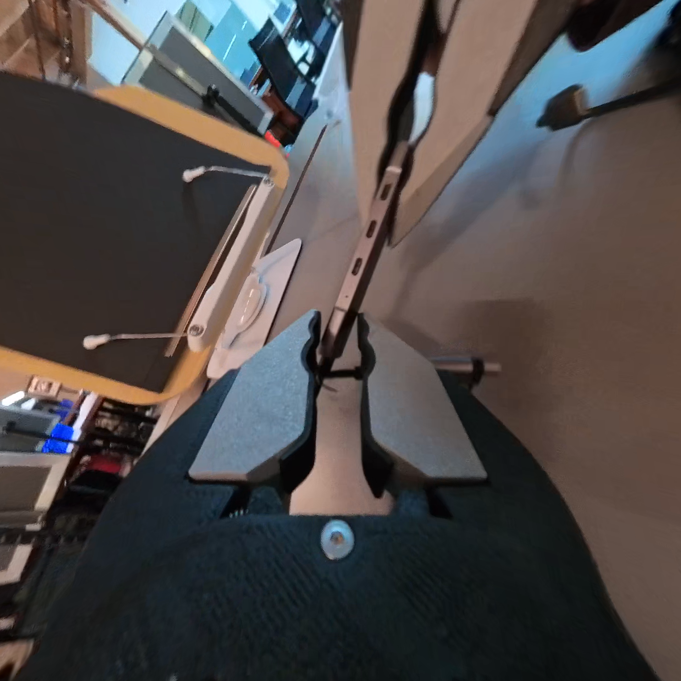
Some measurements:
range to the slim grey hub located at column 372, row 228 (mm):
136
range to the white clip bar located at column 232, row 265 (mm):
286
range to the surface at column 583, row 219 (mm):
155
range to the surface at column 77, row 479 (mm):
1830
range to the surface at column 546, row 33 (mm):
97
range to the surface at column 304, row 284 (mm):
359
